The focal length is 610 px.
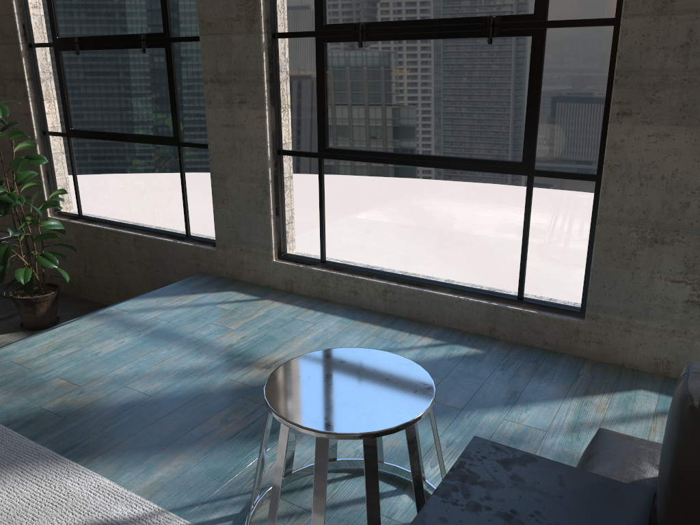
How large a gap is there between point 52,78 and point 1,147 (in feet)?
2.91

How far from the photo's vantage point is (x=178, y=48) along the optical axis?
3664mm

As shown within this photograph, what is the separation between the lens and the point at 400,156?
3060mm

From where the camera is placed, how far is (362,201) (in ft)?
10.7

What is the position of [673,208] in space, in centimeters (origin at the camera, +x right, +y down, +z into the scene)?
(129, -22, 241)

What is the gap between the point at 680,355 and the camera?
8.35 ft

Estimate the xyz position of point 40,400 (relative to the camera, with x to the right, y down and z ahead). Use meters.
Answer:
(-1.25, 0.56, 2.45)

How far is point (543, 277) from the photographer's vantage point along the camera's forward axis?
2.84 m

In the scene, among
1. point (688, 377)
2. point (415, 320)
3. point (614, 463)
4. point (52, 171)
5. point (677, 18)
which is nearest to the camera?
point (688, 377)

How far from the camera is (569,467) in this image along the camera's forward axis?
4.57ft

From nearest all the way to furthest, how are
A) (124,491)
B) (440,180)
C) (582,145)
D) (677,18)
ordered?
(124,491) → (677,18) → (582,145) → (440,180)

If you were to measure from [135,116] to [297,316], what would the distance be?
1.87m

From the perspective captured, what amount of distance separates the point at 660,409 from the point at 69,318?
3833mm

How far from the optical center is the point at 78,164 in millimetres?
4486

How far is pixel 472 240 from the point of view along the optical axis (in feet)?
9.79

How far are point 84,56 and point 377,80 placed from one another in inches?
90.2

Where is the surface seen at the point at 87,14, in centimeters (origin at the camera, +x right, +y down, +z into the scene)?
(-173, -164, 400)

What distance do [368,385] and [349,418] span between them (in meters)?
0.16

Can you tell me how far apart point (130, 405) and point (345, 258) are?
4.76ft

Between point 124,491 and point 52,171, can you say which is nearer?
point 124,491

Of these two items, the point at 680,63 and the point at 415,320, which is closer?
the point at 680,63

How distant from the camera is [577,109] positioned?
257 centimetres

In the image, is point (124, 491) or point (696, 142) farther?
point (696, 142)
